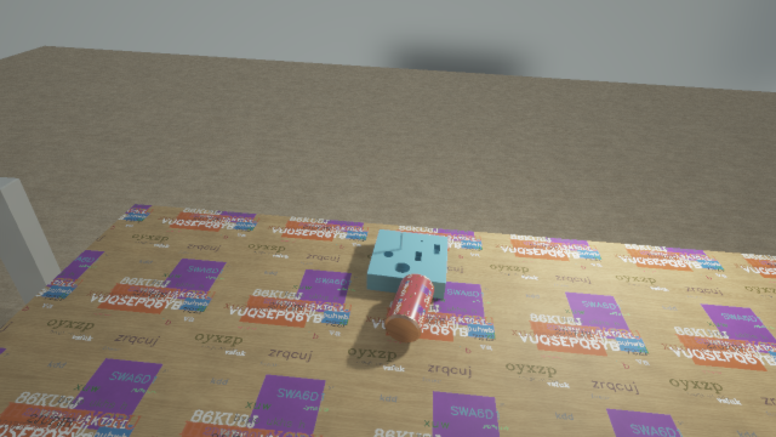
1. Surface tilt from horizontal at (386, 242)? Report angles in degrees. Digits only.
0
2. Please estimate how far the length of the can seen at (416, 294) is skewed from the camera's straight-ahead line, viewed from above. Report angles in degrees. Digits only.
15
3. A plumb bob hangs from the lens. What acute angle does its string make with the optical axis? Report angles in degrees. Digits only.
57
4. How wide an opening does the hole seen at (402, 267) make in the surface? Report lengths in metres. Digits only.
0.033
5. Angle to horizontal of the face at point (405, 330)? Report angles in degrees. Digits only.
90
